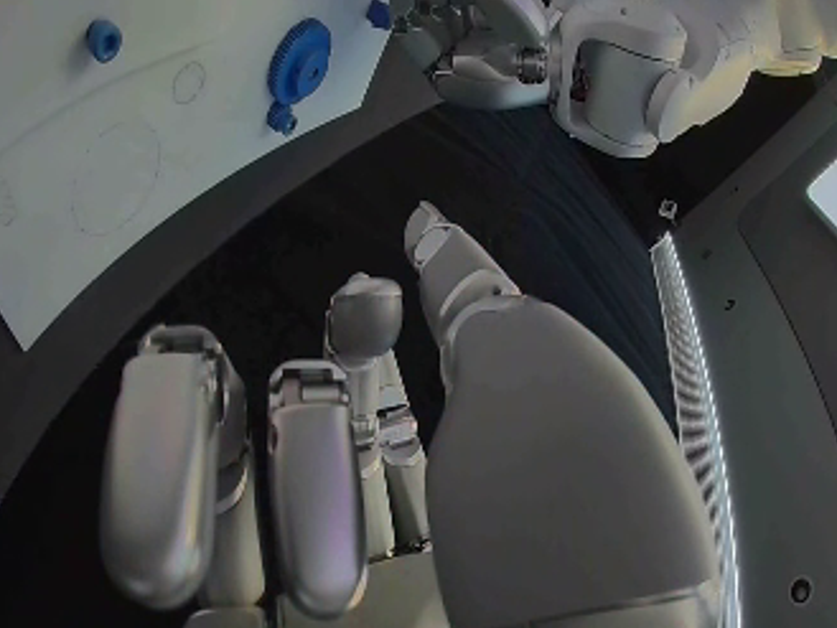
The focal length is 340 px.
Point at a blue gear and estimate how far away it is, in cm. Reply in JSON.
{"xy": [301, 59], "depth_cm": 20.6}
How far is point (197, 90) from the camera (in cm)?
15.3
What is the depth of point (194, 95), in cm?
15.3
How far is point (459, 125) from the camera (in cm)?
157.3
